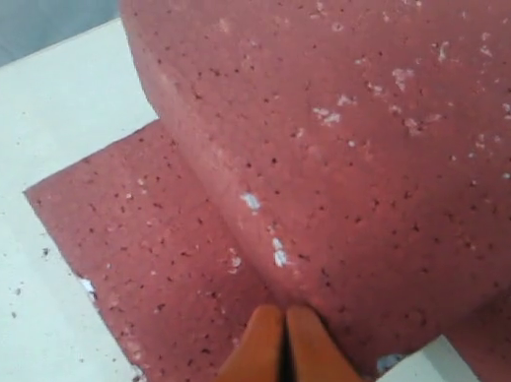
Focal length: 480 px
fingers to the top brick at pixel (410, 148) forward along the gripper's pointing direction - 20 mm
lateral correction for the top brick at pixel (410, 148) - right
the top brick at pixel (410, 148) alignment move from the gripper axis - right by 31 mm, up by 44 mm
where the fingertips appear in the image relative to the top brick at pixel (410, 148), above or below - below
